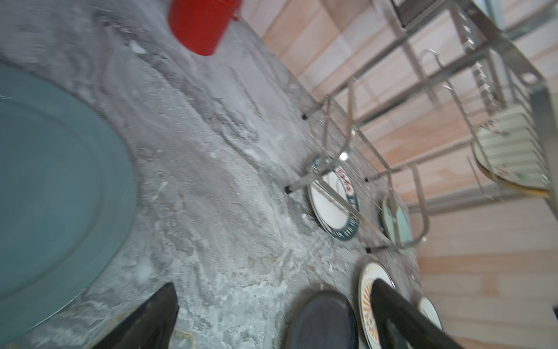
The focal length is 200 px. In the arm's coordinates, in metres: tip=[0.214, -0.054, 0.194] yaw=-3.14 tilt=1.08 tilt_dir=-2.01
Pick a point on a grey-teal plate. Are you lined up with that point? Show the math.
Grey-teal plate: pixel (68, 183)
Spot straight below the gripper: (169, 289)
Gap right in the picture ≈ -0.115 m
Gap up in the picture ≈ 0.091 m
Picture right, in the arm's axes = (cos(yaw), sin(yaw)) = (cos(-3.14), sin(-3.14)) = (-1.000, -0.002)
Picture up, in the arm's axes = (-sin(yaw), cos(yaw)) = (0.002, -1.000)
Move = gap right × picture right + gap up × picture up = -0.115 × (-1.000, -0.002) + 0.091 × (0.002, -1.000) = (0.115, -0.091) m
Target = tip + move = (0.214, -0.054) + (0.115, -0.091) = (0.329, -0.145) m
Distance to move = √(0.115² + (-0.091)²) = 0.147 m
Lined up (within 0.02 m)? 0.147 ≥ 0.02, so no
